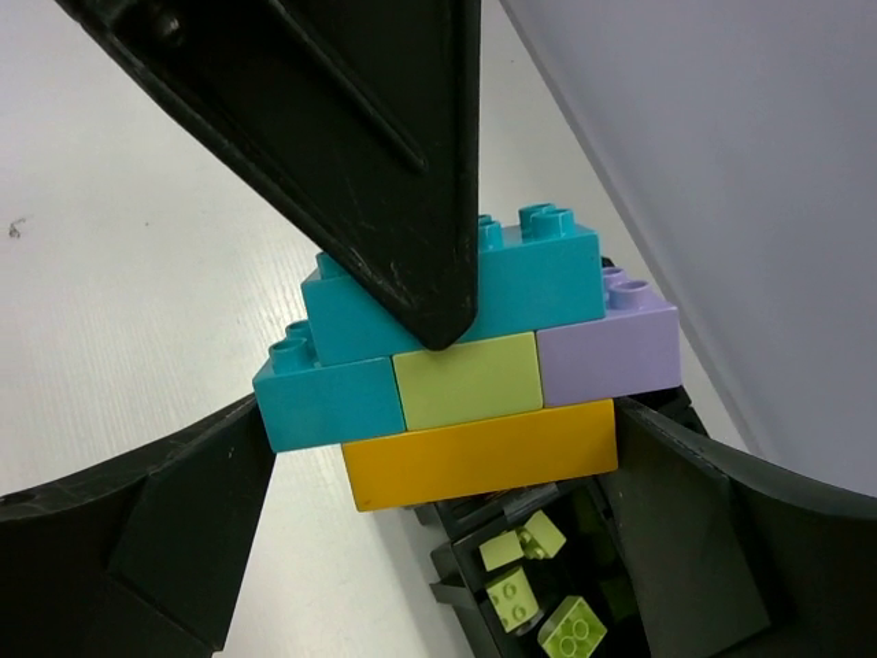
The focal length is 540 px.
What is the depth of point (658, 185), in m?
0.604
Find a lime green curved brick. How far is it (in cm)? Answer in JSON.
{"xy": [573, 631], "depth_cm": 39.1}
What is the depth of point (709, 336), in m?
0.595
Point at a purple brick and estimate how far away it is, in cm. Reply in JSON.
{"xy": [620, 355], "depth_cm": 11.8}
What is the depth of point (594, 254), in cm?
11.2
